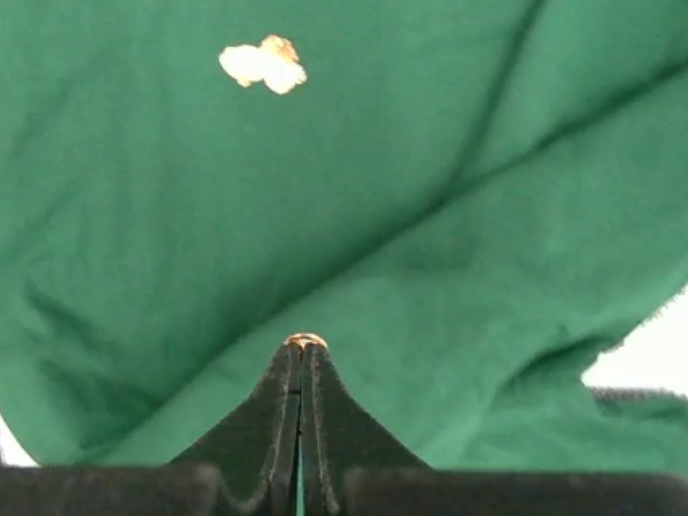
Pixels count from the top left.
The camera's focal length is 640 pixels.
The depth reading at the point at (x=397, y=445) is 0.09 m.
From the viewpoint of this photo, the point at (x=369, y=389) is 0.24 m away.
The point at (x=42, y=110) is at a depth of 0.27 m.
